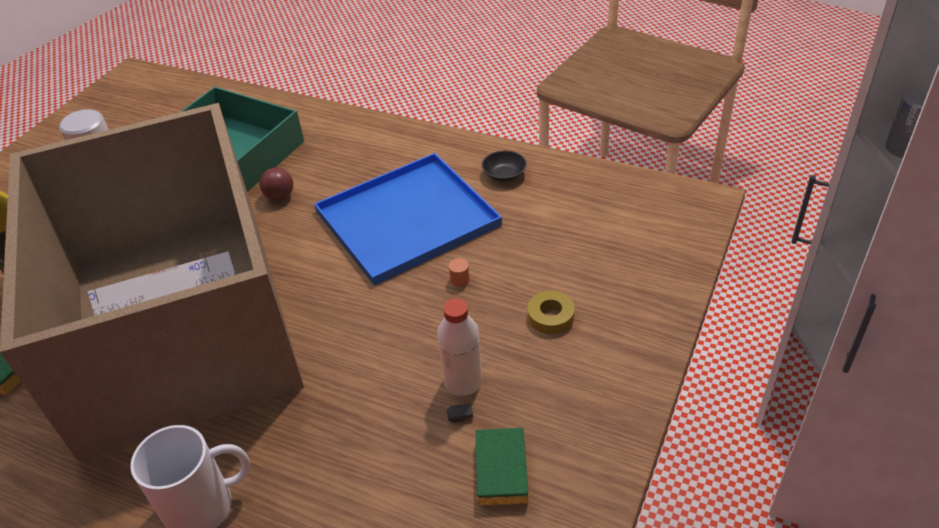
For a two-finger grasp, how wide is the roll of tape (cm)? Something like 6.6 cm.
For a two-finger grasp, how wide is the bottle located at x=459, y=349 (cm)? Something like 5.0 cm.
Which one is less deep in the scene, the mug or the roll of tape? The mug, it seems.
